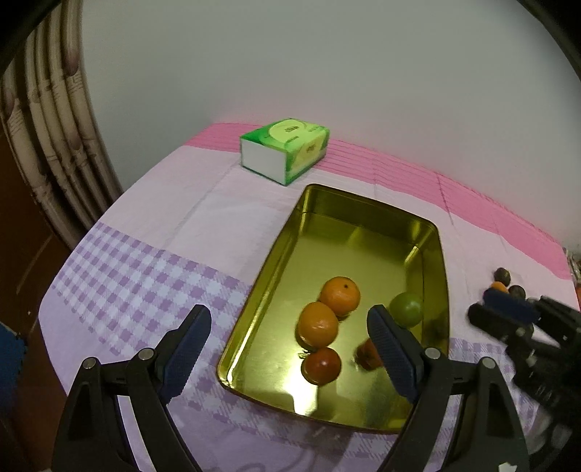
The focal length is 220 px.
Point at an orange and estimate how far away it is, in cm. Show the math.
Location: (340, 294)
Edge pixels: (329, 308), (353, 281)
Apparent size = √((353 - 329)² + (308 - 281)²) = 36 px
Actual size ≈ 3.3 cm
Depth = focal length · actual size / apparent size = 220 · 3.3 / 36 = 20.2 cm
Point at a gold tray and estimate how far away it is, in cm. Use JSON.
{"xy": [336, 231], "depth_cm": 27.9}
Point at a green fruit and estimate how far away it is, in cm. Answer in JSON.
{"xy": [406, 308], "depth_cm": 18.5}
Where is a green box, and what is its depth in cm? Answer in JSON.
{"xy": [281, 150], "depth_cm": 29.7}
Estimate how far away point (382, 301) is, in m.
0.221
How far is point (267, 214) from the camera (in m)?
0.293
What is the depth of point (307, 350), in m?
0.187
